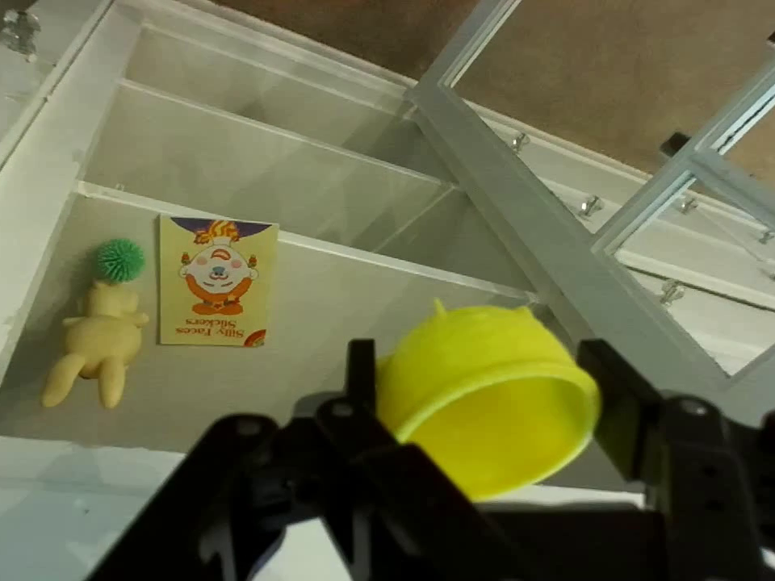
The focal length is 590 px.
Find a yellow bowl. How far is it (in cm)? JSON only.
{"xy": [487, 355], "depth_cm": 15.0}
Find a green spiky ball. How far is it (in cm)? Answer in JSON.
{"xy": [120, 260], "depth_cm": 50.4}
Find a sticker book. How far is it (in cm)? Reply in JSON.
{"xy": [215, 283], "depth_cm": 56.1}
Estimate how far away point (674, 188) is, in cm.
57.0
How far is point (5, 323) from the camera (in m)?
0.307
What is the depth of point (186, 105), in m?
0.738
